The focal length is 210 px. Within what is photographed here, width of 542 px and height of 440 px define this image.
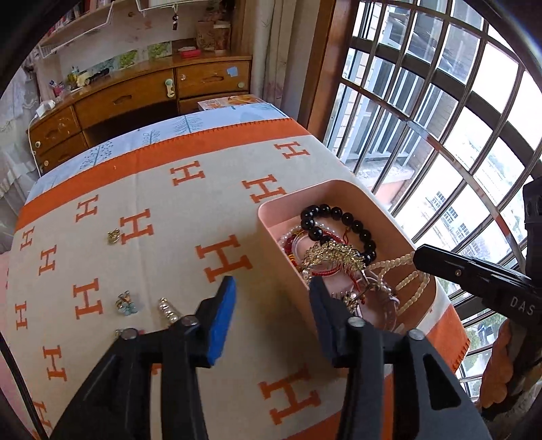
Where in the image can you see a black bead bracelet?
(355, 227)

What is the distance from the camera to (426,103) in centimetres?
37.5

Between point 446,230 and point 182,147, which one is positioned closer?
point 182,147

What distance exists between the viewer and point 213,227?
0.757 ft

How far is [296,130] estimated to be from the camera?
1.248 ft

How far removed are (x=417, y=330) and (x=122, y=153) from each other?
459mm

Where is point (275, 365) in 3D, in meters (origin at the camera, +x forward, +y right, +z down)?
(0.154, 0.005, 0.119)

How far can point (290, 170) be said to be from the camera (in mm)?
302

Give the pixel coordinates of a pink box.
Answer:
(281, 244)

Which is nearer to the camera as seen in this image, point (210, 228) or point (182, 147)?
point (210, 228)

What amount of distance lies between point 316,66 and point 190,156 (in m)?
0.658

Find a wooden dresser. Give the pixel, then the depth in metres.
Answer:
[135,98], 0.626 metres

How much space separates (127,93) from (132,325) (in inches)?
36.71

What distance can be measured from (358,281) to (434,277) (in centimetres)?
8.8

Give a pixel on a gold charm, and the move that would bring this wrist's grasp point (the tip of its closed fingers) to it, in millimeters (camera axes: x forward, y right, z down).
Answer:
(114, 236), offset (73, -190, -27)

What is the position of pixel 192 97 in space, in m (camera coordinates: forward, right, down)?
(0.755, -0.348, -0.594)

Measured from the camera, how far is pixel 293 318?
0.595ft

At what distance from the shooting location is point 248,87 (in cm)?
81.8

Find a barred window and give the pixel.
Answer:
(440, 118)

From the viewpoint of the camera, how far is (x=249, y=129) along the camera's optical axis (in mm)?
365

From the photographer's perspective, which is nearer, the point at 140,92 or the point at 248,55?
the point at 140,92

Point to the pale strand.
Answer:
(398,262)

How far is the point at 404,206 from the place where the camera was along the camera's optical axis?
1.933 feet
